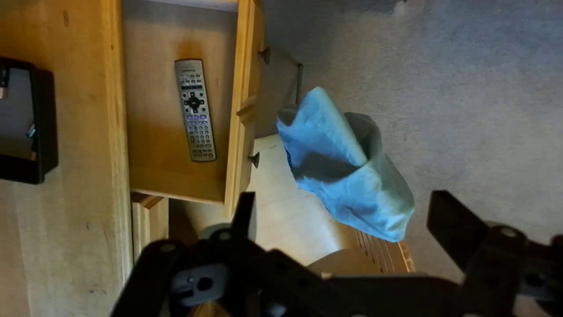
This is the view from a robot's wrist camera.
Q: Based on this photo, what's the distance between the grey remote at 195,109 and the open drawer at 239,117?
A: ~14.6 centimeters
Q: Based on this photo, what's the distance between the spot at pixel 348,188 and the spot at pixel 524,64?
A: ~104.6 centimeters
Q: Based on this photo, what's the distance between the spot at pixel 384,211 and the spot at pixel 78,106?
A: ~47.0 centimeters
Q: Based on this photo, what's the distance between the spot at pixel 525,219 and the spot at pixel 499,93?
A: ~51.8 centimeters
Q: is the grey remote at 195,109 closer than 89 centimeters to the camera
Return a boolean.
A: true
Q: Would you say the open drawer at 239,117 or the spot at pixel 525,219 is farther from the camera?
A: That would be the spot at pixel 525,219.
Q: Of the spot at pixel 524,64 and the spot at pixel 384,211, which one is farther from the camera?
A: It would be the spot at pixel 524,64.
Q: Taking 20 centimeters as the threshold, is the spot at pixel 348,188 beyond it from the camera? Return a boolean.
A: true
